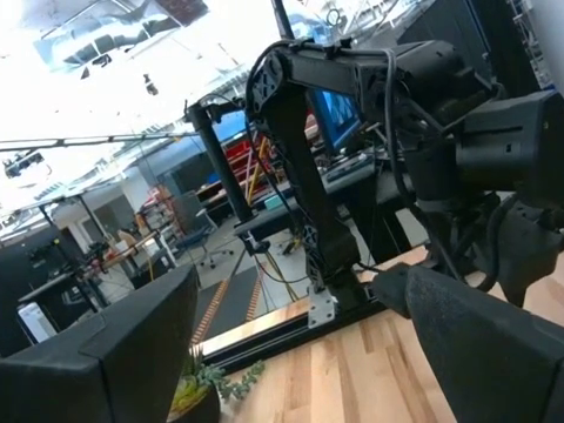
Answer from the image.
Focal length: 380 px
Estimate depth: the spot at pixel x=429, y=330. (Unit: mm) 95
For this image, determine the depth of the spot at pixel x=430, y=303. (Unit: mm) 94
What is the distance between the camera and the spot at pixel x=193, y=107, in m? 1.142
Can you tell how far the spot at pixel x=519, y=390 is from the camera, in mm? 66
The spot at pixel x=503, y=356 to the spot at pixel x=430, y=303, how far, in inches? 1.0
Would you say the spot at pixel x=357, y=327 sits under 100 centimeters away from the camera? yes
